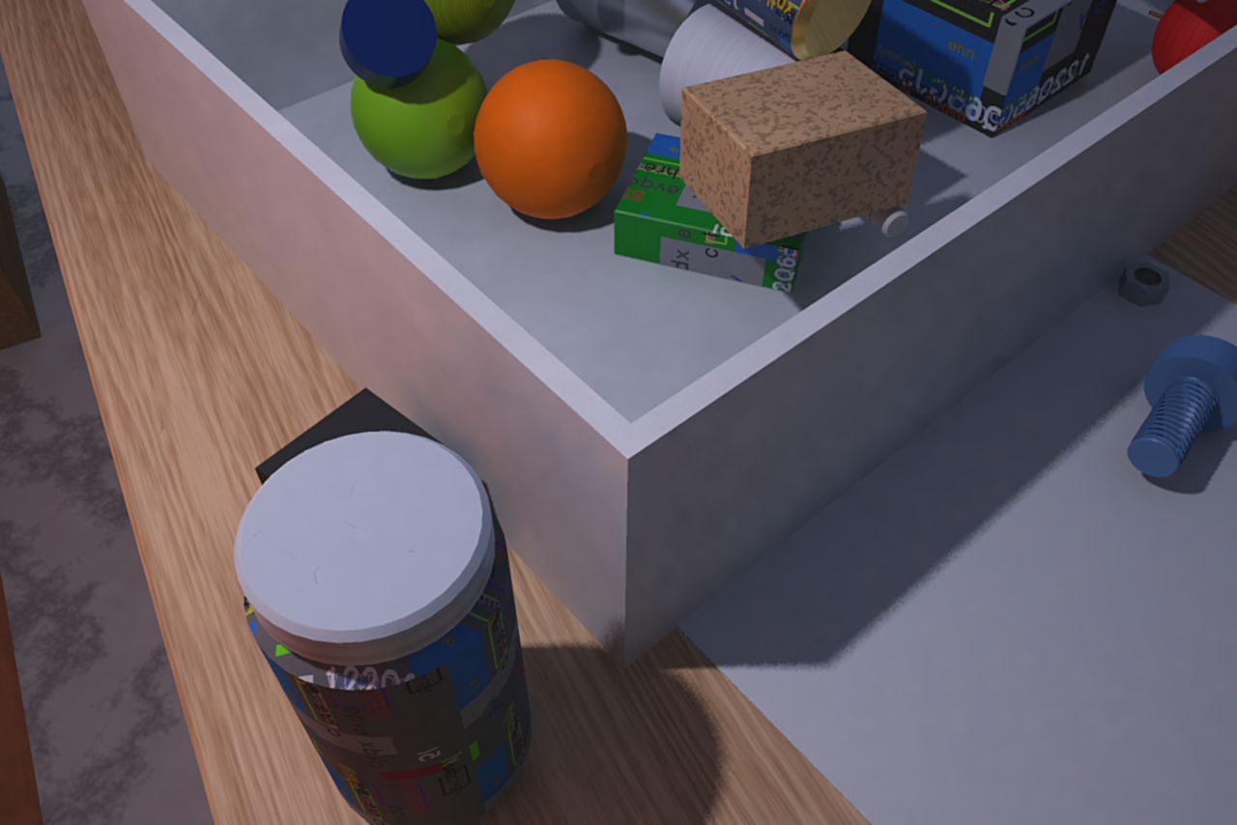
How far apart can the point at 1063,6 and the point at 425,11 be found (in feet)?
1.08

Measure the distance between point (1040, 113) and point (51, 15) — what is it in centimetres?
62.2

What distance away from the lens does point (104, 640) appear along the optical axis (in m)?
1.10

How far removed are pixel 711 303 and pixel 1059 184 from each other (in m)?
0.16

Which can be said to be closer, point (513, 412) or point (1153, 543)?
point (513, 412)

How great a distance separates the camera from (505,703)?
0.944 feet

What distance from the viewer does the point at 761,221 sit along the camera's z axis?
37.8 centimetres

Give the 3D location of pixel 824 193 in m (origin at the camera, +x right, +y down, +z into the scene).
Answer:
(0.078, -0.083, 0.382)

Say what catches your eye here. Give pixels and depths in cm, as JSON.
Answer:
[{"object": "box", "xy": [798, 146], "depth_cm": 36.1}, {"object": "jar", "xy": [390, 624], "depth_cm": 22.8}]

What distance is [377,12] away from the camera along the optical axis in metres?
0.46

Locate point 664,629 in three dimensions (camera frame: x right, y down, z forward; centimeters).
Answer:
(1.6, 7.8, 36.2)

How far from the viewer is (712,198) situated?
39.6cm

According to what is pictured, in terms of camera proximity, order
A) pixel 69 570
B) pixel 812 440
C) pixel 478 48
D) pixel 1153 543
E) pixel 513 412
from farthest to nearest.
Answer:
1. pixel 69 570
2. pixel 478 48
3. pixel 1153 543
4. pixel 812 440
5. pixel 513 412

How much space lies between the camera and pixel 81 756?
1018 millimetres

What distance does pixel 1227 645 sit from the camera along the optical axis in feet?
1.20

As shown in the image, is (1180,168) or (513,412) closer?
(513,412)

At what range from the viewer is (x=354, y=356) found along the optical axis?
42.9 cm

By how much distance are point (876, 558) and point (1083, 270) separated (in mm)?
172
